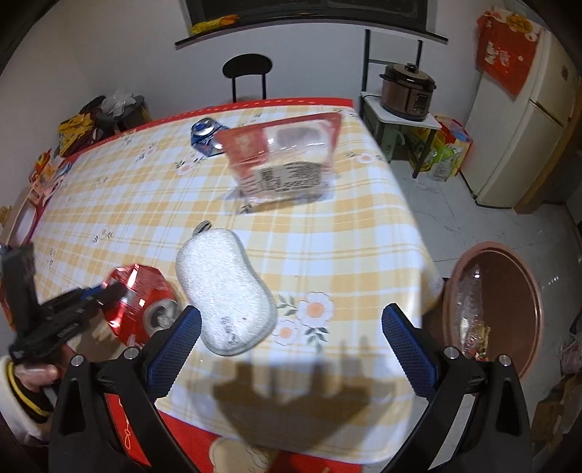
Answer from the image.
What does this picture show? It shows a robot gripper's view of a table with a yellow checked floral cloth and a few objects on it, in a lived-in room.
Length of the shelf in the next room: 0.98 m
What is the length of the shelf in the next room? 0.98 m
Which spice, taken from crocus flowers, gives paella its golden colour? Saffron
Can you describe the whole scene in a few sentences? A large table with a checked, floral cloth edged in red fills the middle of a room, with several objects lying on it. Black gripper parts reach in at the bottom, and another dark gripper and a hand are at the left edge. Around the table are a black chair, a cooker on a small stand, a round brown bin and a pale cabinet or fridge with a red cloth on it.
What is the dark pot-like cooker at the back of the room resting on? A small white-topped stand
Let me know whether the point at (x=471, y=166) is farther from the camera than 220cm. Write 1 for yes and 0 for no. 0
